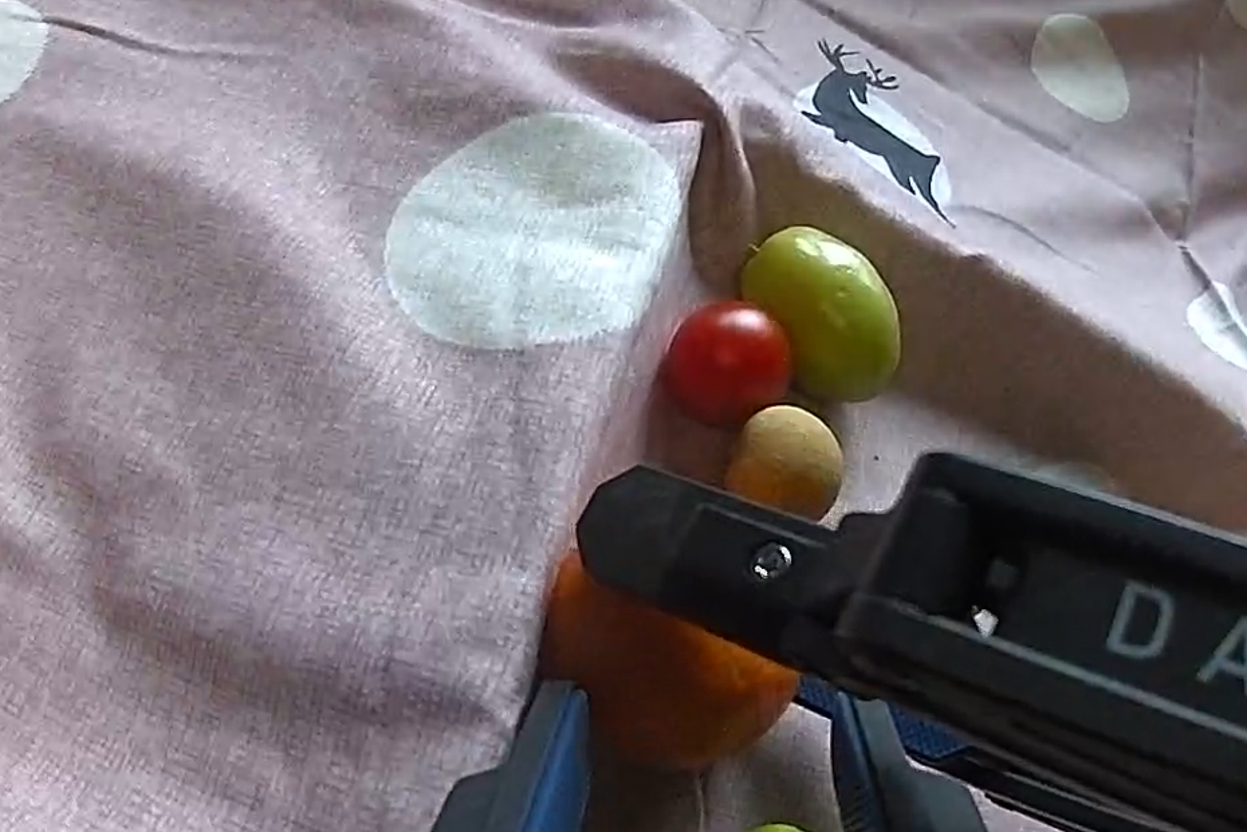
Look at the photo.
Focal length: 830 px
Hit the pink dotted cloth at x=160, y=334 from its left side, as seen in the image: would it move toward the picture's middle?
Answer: Yes
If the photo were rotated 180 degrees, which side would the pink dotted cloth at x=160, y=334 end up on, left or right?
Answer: Right
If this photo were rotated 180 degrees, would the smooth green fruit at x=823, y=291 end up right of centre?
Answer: No
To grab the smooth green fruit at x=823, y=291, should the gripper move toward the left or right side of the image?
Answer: Right
